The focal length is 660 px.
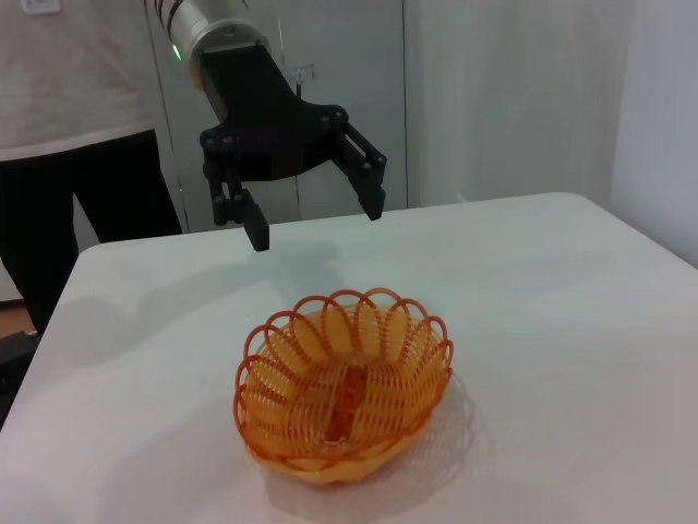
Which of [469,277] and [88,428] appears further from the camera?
[469,277]

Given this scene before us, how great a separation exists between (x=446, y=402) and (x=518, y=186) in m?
0.704

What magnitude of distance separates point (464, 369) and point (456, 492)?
13.2cm

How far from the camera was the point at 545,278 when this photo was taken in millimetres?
659

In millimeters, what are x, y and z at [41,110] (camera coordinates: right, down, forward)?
(-433, -211, 919)

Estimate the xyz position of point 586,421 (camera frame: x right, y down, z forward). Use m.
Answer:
(0.160, 0.110, 0.463)

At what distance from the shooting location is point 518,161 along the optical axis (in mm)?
1103

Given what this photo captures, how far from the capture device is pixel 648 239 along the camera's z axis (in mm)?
741

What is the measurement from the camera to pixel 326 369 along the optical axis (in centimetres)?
50.1

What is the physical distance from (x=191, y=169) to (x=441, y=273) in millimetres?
1261

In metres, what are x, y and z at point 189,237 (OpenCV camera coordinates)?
(-0.195, -0.031, 0.774)

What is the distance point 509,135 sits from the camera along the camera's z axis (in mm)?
1124

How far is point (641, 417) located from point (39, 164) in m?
0.859

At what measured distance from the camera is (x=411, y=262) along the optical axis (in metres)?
0.699

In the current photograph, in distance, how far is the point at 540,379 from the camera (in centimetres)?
50.8

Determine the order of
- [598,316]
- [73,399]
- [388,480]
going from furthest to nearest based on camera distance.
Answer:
1. [598,316]
2. [73,399]
3. [388,480]

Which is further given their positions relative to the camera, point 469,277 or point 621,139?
point 621,139

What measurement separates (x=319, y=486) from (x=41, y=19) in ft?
2.485

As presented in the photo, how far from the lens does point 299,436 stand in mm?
435

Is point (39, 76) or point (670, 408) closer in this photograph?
point (670, 408)

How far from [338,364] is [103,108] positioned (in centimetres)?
65.9

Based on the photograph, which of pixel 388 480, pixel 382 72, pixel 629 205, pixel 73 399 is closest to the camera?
pixel 388 480

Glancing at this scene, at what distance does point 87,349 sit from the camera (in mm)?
561
